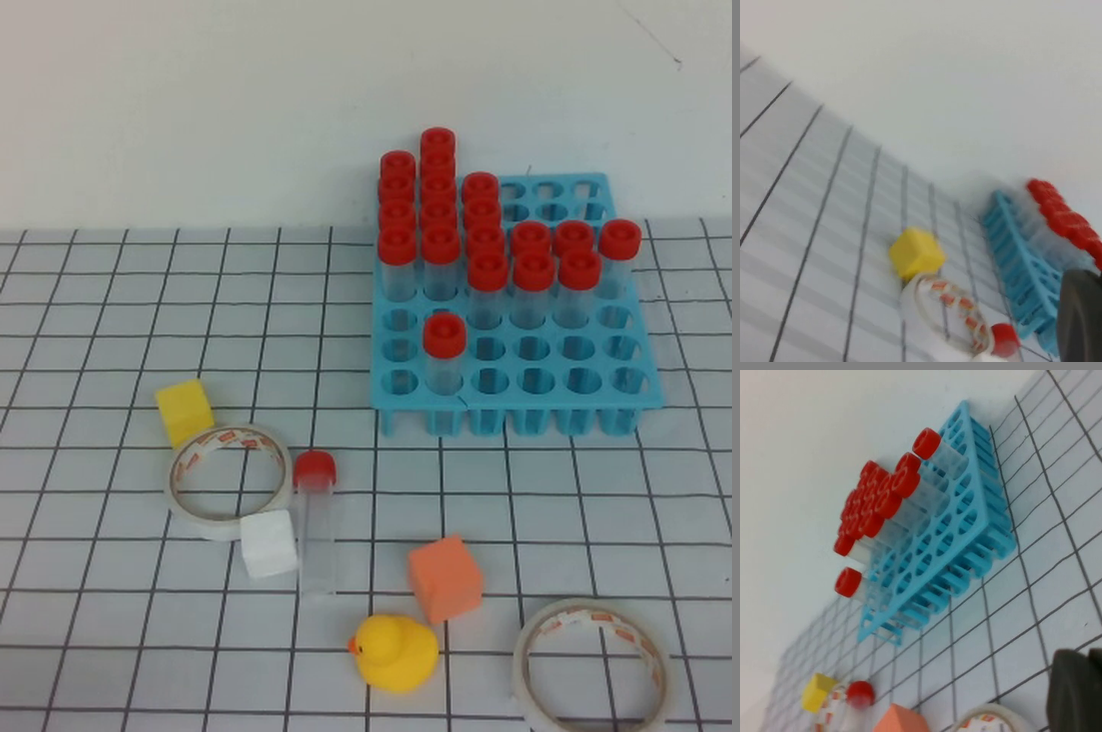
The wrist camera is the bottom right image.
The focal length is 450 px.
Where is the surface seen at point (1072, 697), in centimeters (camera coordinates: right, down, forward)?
(2.9, 2.9, 9.1)

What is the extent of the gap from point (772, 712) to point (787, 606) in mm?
178

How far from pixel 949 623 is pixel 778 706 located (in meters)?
0.444

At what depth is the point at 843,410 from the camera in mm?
570

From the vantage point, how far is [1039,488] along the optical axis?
41.4 centimetres

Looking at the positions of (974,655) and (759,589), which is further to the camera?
(759,589)

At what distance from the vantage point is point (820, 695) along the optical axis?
21.50 inches

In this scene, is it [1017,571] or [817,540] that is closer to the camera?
[1017,571]

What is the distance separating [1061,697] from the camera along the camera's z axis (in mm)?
102

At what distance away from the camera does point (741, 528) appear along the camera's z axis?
690 millimetres

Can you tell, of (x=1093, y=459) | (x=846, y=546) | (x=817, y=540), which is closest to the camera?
(x=1093, y=459)

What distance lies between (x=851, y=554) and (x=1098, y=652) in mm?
419

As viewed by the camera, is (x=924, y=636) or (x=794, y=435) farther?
(x=794, y=435)

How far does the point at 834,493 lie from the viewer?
0.647 metres

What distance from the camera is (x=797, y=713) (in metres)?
0.647

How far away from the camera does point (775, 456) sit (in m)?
0.612

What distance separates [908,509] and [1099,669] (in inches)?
14.13

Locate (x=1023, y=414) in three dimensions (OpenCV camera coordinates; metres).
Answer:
(0.110, -0.147, 0.501)

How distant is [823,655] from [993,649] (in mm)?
389

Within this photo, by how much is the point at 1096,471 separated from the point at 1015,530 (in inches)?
3.28

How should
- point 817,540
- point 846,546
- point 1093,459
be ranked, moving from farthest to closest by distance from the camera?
point 817,540
point 846,546
point 1093,459

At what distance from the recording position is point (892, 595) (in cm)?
45.3

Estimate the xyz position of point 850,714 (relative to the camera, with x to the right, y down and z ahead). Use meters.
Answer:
(-0.073, 0.170, 0.470)
